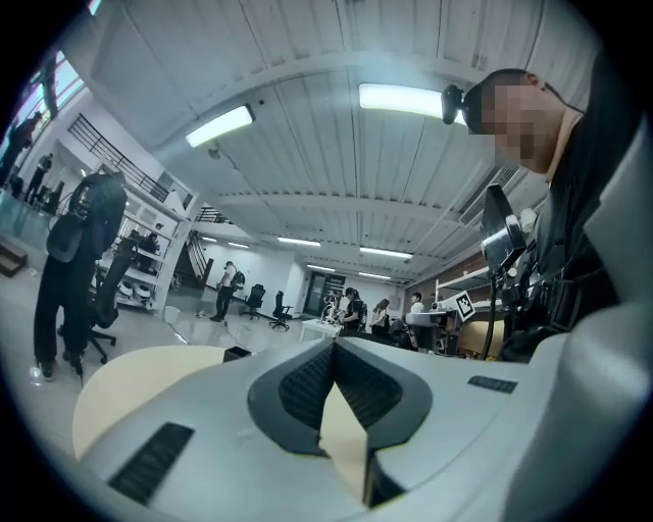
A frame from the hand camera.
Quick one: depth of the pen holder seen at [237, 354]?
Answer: approx. 0.54 m
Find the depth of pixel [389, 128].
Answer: approx. 1.23 m
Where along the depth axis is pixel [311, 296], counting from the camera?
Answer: approx. 5.17 m
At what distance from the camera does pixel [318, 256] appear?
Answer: approx. 5.51 m
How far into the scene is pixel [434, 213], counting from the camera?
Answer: approx. 2.10 m
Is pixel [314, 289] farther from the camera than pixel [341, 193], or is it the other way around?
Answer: pixel [314, 289]
